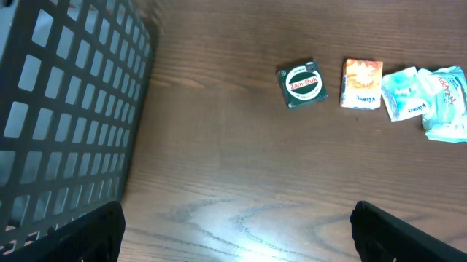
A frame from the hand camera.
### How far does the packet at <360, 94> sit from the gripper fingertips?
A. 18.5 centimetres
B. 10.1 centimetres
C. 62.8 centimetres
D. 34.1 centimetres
D.

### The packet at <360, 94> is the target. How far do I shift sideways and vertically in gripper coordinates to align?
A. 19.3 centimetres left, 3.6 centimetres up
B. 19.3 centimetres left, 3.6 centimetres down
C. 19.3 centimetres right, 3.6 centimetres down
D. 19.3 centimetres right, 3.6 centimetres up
C.

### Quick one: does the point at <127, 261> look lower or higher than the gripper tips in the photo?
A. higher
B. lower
B.

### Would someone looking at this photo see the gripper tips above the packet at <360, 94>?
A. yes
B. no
B.

